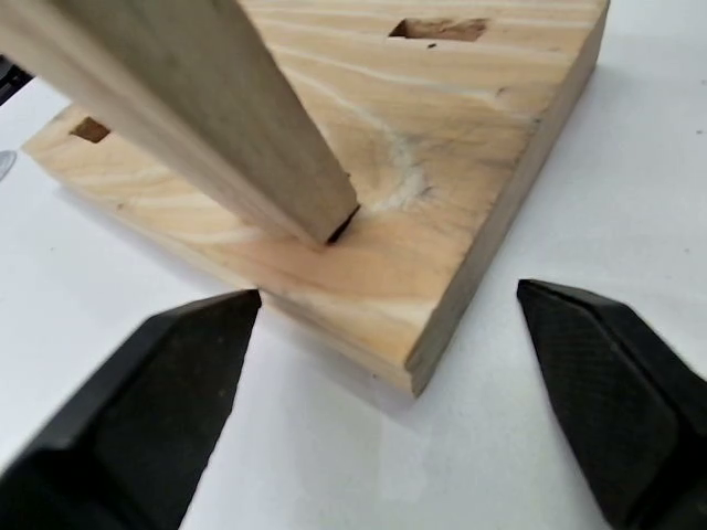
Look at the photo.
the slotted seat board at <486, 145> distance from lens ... 3.6 inches
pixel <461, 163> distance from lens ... 3.5 inches
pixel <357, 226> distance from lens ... 3.5 inches
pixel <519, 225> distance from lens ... 4.6 inches
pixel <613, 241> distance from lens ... 4.2 inches
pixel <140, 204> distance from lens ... 5.1 inches
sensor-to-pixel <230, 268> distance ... 4.0 inches
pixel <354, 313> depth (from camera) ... 3.1 inches
